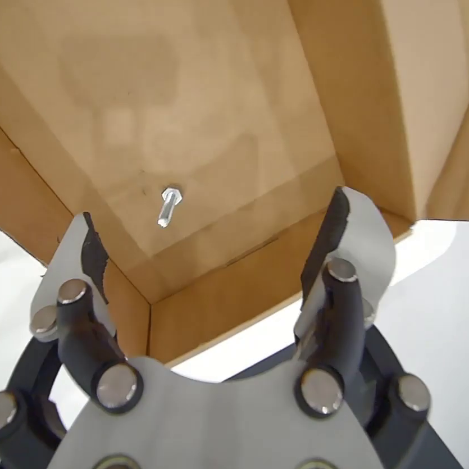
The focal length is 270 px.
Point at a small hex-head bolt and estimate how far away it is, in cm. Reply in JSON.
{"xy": [168, 206], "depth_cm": 20.2}
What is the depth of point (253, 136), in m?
0.200
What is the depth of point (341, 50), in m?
0.156
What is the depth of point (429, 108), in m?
0.168
